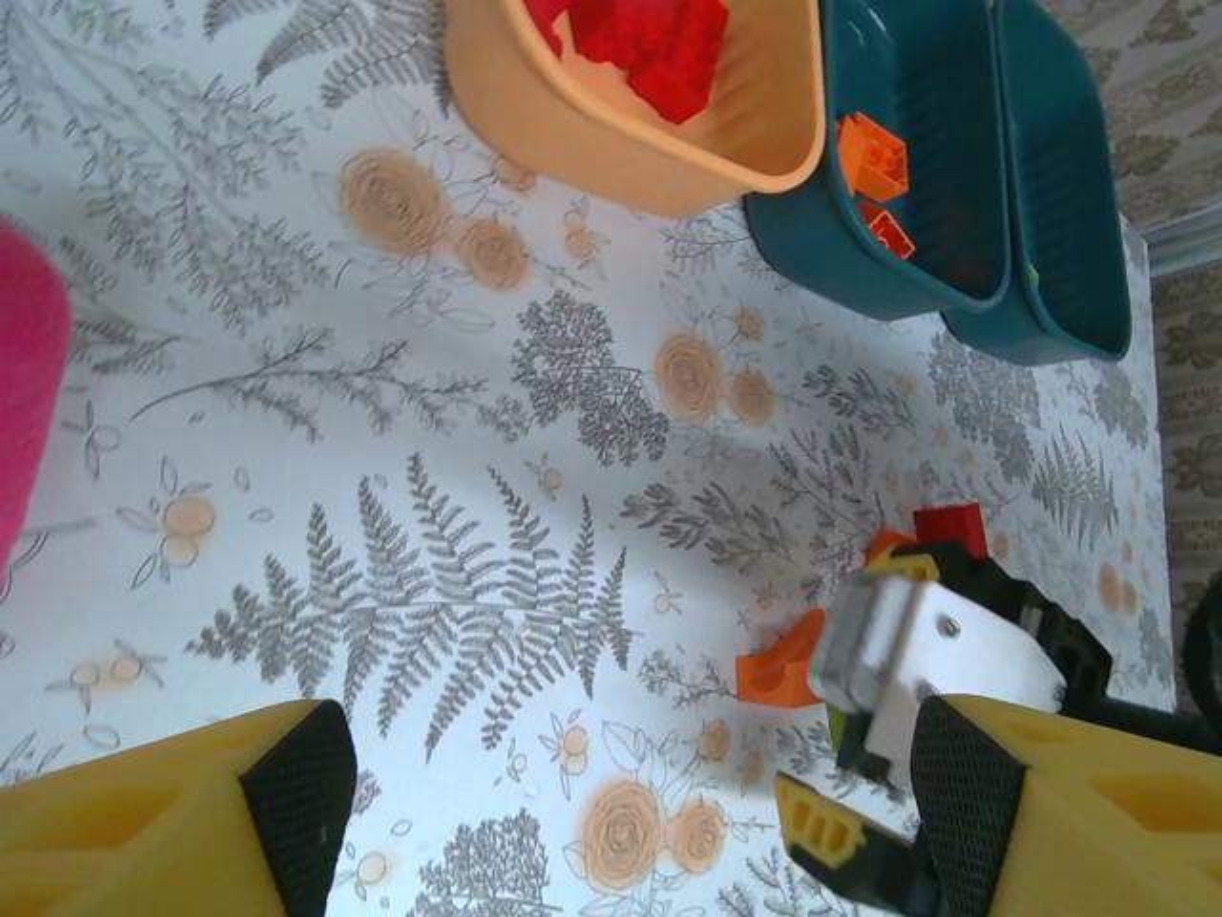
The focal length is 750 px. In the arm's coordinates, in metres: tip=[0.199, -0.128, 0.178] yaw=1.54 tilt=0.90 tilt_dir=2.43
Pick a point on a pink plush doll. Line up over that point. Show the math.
Pink plush doll: at (21, 383)
Spot straight below the gripper: (283, 664)
Error right in the picture ≈ -0.069 m
Error up in the picture ≈ 0.063 m
Picture right, in the arm's axes = (cos(yaw), sin(yaw)) = (cos(1.54), sin(1.54)) = (0.031, 1.000)
Picture up, in the arm's axes = (-sin(yaw), cos(yaw)) = (-1.000, 0.031)
Move = error right × picture right + error up × picture up = -0.069 × (0.031, 1.000) + 0.063 × (-1.000, 0.031) = (-0.065, -0.067) m
New position = tip + move = (0.199, -0.128) + (-0.065, -0.067) = (0.134, -0.195) m
Distance to move = √((-0.065)² + (-0.067)²) = 0.093 m
Lined up to begin with (within 0.02 m)? 0.093 ≥ 0.02, so no
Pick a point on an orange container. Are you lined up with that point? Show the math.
Orange container: at (631, 161)
Spot straight below the gripper: (283, 664)
Error right in the picture ≈ 0.099 m
Error up in the picture ≈ 0.182 m
Picture right, in the arm's axes = (cos(yaw), sin(yaw)) = (cos(1.54), sin(1.54)) = (0.031, 1.000)
Picture up, in the arm's axes = (-sin(yaw), cos(yaw)) = (-1.000, 0.031)
Move = error right × picture right + error up × picture up = 0.099 × (0.031, 1.000) + 0.182 × (-1.000, 0.031) = (-0.179, 0.105) m
New position = tip + move = (0.199, -0.128) + (-0.179, 0.105) = (0.020, -0.023) m
Distance to move = √((-0.179)² + 0.105²) = 0.208 m
Lined up (within 0.02 m)? 0.208 ≥ 0.02, so no
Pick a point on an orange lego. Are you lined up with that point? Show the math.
Orange lego: at (783, 673)
Spot straight below the gripper: (283, 664)
Error right in the picture ≈ 0.194 m
Error up in the picture ≈ -0.011 m
Picture right, in the arm's axes = (cos(yaw), sin(yaw)) = (cos(1.54), sin(1.54)) = (0.031, 1.000)
Picture up, in the arm's axes = (-sin(yaw), cos(yaw)) = (-1.000, 0.031)
Move = error right × picture right + error up × picture up = 0.194 × (0.031, 1.000) + (-0.011) × (-1.000, 0.031) = (0.017, 0.194) m
New position = tip + move = (0.199, -0.128) + (0.017, 0.194) = (0.216, 0.066) m
Distance to move = √(0.017² + 0.194²) = 0.195 m
Lined up (within 0.02 m)? 0.195 ≥ 0.02, so no
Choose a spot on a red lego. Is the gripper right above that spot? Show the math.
Red lego: at (949, 526)
Spot straight below the gripper: (283, 664)
Error right in the picture ≈ 0.349 m
Error up in the picture ≈ 0.061 m
Picture right, in the arm's axes = (cos(yaw), sin(yaw)) = (cos(1.54), sin(1.54)) = (0.031, 1.000)
Picture up, in the arm's axes = (-sin(yaw), cos(yaw)) = (-1.000, 0.031)
Move = error right × picture right + error up × picture up = 0.349 × (0.031, 1.000) + 0.061 × (-1.000, 0.031) = (-0.050, 0.351) m
New position = tip + move = (0.199, -0.128) + (-0.050, 0.351) = (0.149, 0.223) m
Distance to move = √((-0.050)² + 0.351²) = 0.355 m
Lined up (within 0.02 m)? 0.355 ≥ 0.02, so no
